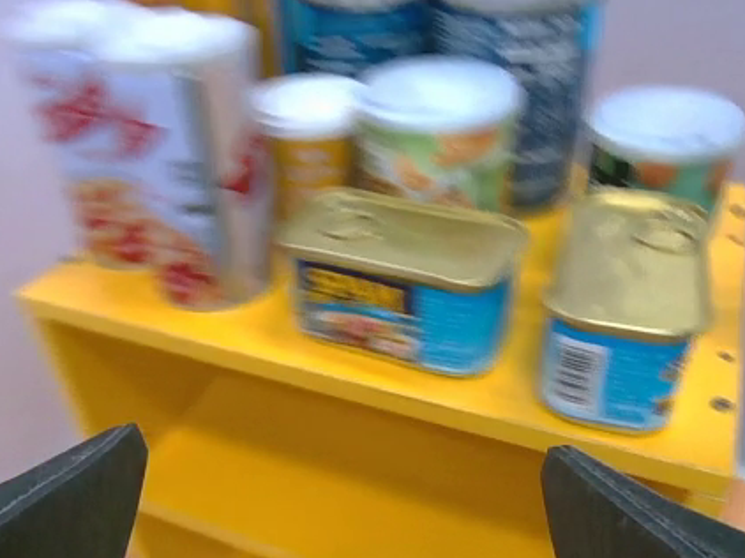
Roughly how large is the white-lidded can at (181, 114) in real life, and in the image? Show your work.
Real size ~ 13.3 cm
Endpoints: (172, 10), (199, 307)
Size in the image = sqrt((199 - 172)**2 + (307 - 10)**2) = 298 px
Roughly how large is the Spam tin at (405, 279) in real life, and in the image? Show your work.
Real size ~ 9.3 cm
Endpoints: (290, 254), (510, 302)
Size in the image = sqrt((510 - 290)**2 + (302 - 254)**2) = 225 px
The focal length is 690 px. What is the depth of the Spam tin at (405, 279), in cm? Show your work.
Distance = focal length * real size / size in the image = 690 * 9.3 / 225 = 28.5 cm
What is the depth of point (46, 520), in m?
0.10
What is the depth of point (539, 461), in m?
0.46
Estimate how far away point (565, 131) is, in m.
0.36
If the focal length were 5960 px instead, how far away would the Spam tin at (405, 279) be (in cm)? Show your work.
Distance = focal length * real size / size in the image = 5960 * 9.3 / 225 = 246.3 cm
